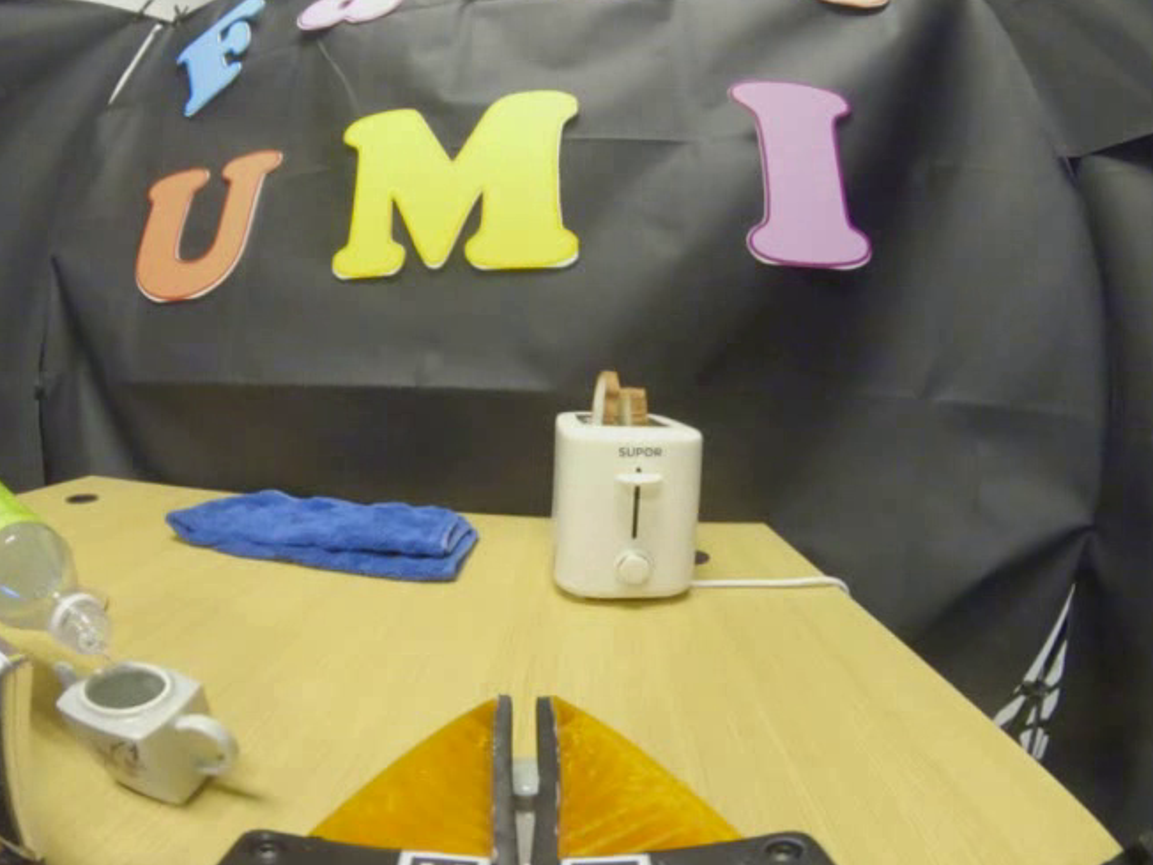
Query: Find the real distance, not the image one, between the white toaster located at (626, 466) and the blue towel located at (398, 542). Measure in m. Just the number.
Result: 0.245
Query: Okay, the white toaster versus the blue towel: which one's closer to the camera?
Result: white toaster
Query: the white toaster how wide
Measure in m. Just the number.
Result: 0.121
